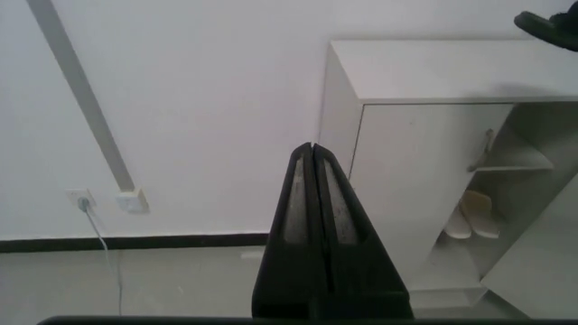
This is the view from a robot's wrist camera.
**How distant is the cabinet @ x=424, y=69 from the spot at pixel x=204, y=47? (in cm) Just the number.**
50

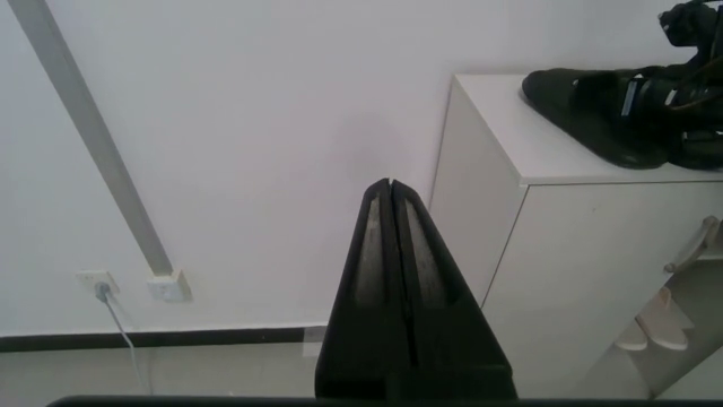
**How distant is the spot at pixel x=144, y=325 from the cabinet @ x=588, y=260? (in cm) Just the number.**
112

